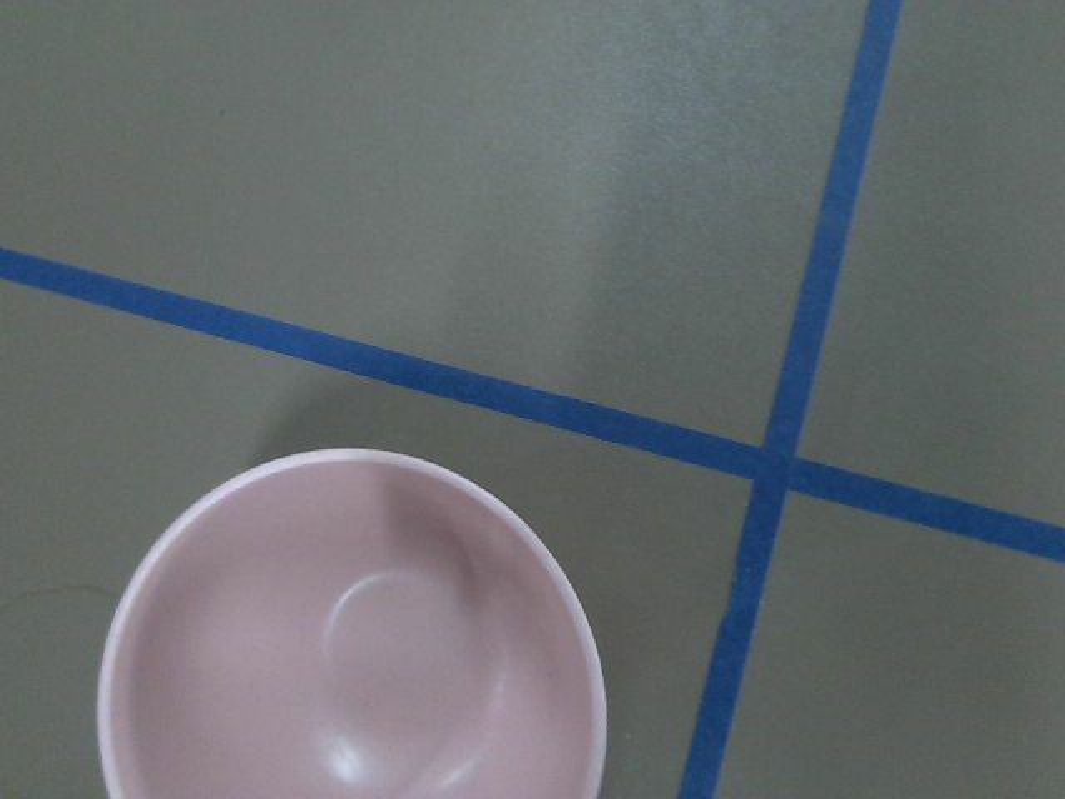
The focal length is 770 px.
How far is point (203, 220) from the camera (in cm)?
25.3
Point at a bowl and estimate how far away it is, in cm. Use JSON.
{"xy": [350, 628], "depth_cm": 23.4}
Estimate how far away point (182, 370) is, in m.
0.250
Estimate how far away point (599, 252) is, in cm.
24.2
